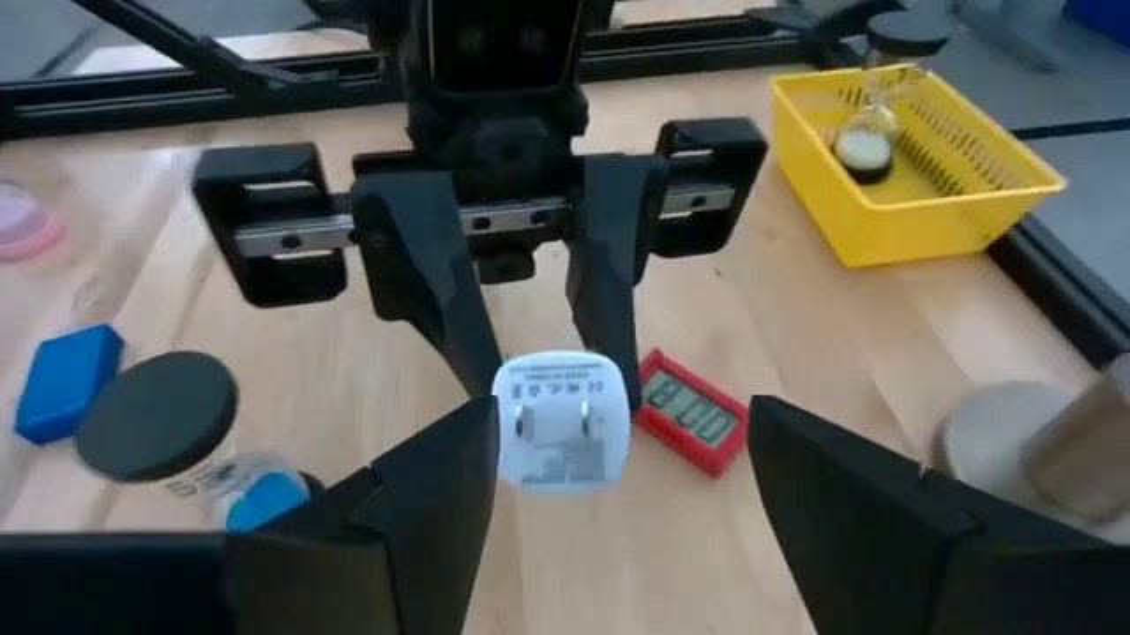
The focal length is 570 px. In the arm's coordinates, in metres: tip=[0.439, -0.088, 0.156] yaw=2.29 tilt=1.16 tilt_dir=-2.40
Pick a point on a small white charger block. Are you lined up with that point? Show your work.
Small white charger block: pixel (558, 390)
Where the gripper would land if lowered straight down: (621, 456)
Error right in the image ≈ -0.013 m
Error up in the image ≈ 0.011 m
Image right, in the arm's axes = (cos(yaw), sin(yaw)) = (cos(2.29), sin(2.29)) = (-0.659, 0.752)
Image up, in the arm's axes = (-sin(yaw), cos(yaw)) = (-0.752, -0.659)
Move = error right · image right + error up · image up = -0.013 · (-0.659, 0.752) + 0.011 · (-0.752, -0.659) = (0.000, -0.017) m
Target = tip + move = (0.439, -0.088) + (0.000, -0.017) = (0.439, -0.105) m
Distance to move = √(0.000² + (-0.017)²) = 0.017 m
Lined up (within 0.02 m)? 0.017 < 0.02, so yes
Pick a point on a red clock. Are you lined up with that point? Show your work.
Red clock: pixel (696, 420)
Where the gripper would land if lowered straight down: (621, 456)
Error right in the image ≈ 0.043 m
Error up in the image ≈ 0.094 m
Image right, in the arm's axes = (cos(yaw), sin(yaw)) = (cos(2.29), sin(2.29)) = (-0.659, 0.752)
Image up, in the arm's axes = (-sin(yaw), cos(yaw)) = (-0.752, -0.659)
Move = error right · image right + error up · image up = 0.043 · (-0.659, 0.752) + 0.094 · (-0.752, -0.659) = (-0.099, -0.030) m
Target = tip + move = (0.439, -0.088) + (-0.099, -0.030) = (0.340, -0.118) m
Distance to move = √((-0.099)² + (-0.030)²) = 0.103 m
Lined up (within 0.02 m)? 0.103 ≥ 0.02, so no
